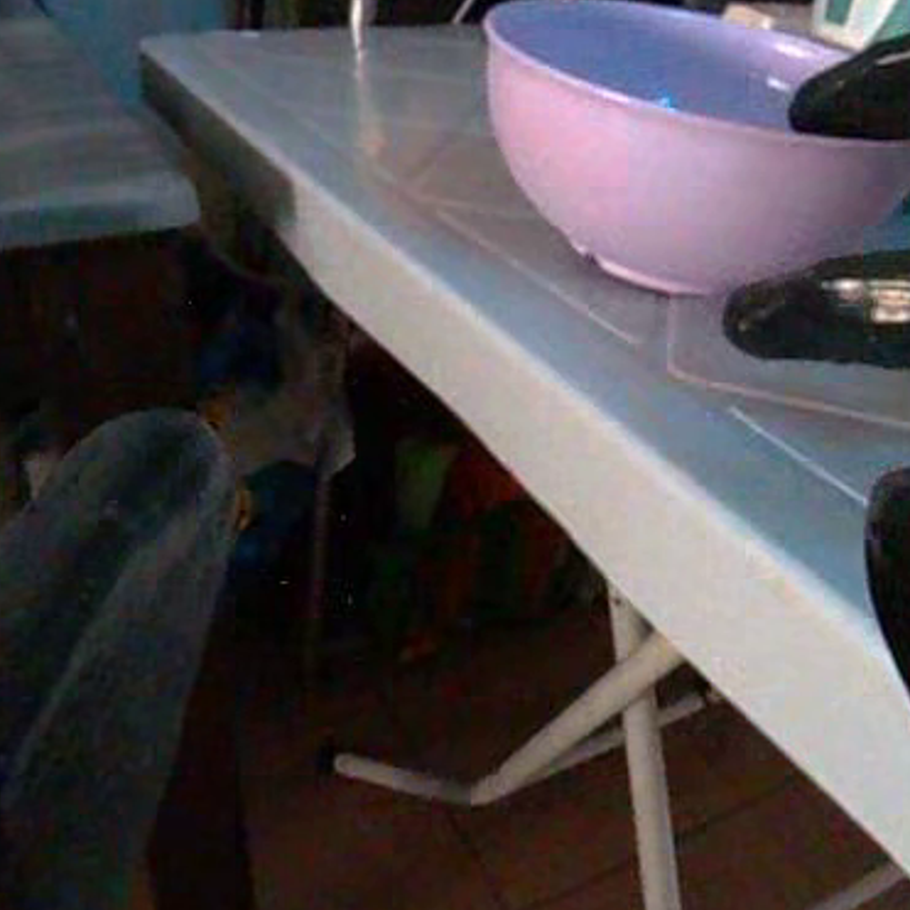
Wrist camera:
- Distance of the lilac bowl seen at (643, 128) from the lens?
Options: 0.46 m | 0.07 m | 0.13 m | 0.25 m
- 0.25 m
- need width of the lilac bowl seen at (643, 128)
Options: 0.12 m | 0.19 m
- 0.12 m
